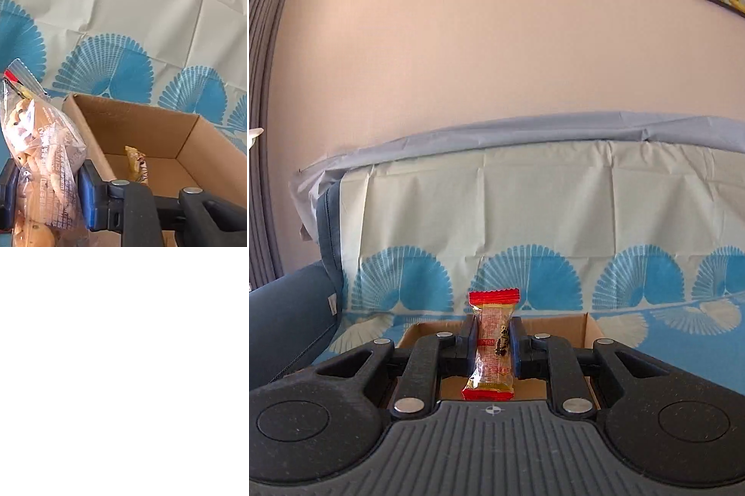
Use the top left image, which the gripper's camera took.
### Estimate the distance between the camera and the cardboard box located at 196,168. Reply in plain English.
The camera is separated from the cardboard box located at 196,168 by 63.3 centimeters.

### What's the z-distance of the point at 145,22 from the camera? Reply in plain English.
Measured from the camera, the point at 145,22 is 80.1 centimeters away.

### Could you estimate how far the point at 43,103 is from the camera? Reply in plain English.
From the look of it, the point at 43,103 is 14.4 centimeters from the camera.

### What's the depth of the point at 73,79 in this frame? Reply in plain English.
Measured from the camera, the point at 73,79 is 73.7 centimeters away.

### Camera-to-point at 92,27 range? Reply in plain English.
The camera depth at the point at 92,27 is 73.3 centimeters.

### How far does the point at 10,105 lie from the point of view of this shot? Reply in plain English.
The point at 10,105 appears at a camera distance of 14.2 centimeters.

